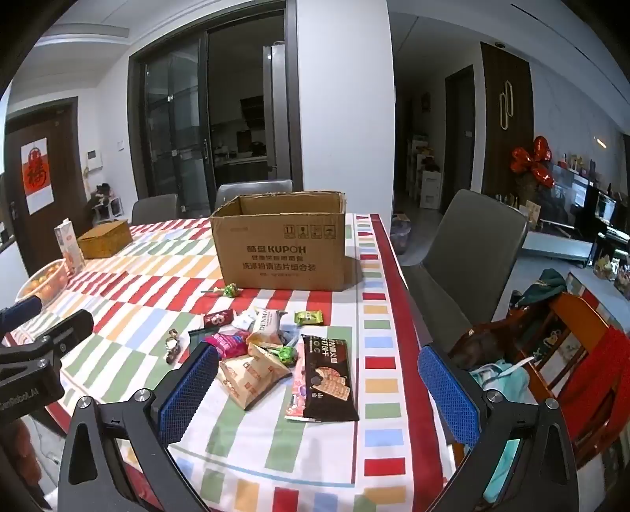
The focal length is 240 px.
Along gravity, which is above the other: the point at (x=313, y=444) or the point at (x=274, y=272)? the point at (x=274, y=272)
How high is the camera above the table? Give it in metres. around 0.253m
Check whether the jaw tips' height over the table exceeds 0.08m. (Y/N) Y
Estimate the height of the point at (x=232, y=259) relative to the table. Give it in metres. around 0.066m
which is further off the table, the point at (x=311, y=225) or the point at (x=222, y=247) the point at (x=311, y=225)
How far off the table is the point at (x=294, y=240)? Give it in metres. around 0.104m
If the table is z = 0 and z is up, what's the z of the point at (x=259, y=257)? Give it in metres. around 0.071m
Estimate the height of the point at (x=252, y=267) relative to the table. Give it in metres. around 0.051m
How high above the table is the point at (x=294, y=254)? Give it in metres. around 0.077m
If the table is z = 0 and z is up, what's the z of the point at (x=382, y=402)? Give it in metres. around 0.000m
